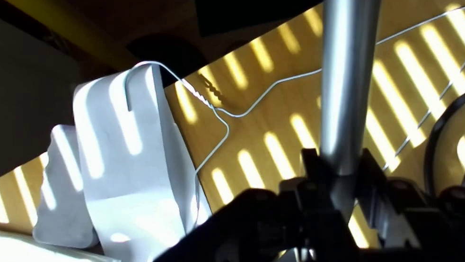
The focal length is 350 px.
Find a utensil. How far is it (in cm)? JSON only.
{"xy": [351, 51], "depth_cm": 11.5}
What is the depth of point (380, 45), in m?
0.313
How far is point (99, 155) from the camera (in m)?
0.296
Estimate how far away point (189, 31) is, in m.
1.116
